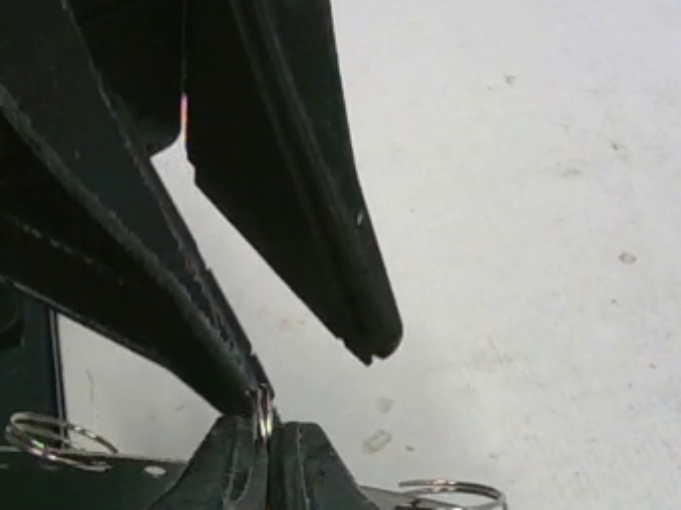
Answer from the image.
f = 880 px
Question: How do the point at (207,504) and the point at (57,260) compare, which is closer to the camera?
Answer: The point at (207,504) sits closer.

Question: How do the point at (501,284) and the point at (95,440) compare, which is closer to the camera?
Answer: The point at (95,440) sits closer.

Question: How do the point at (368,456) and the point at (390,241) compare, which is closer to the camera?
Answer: The point at (368,456) sits closer.

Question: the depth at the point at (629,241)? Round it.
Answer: Estimated at 39 cm.

